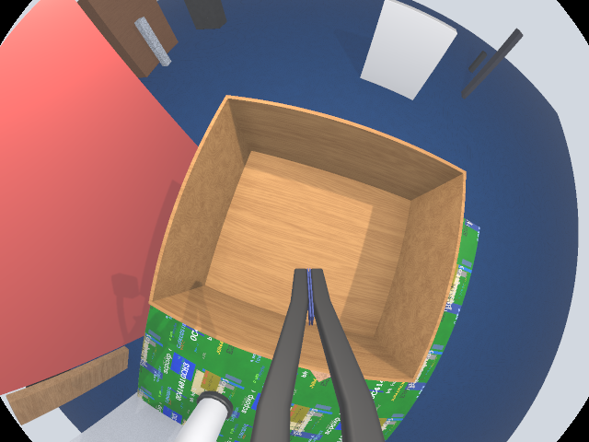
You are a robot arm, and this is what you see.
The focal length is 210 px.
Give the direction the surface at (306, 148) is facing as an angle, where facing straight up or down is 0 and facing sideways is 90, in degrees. 90
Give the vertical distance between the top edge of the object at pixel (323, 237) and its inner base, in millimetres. 177
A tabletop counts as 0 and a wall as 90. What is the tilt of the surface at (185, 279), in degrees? 90
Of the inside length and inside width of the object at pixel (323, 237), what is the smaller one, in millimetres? 301
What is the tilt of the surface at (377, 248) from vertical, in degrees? 90
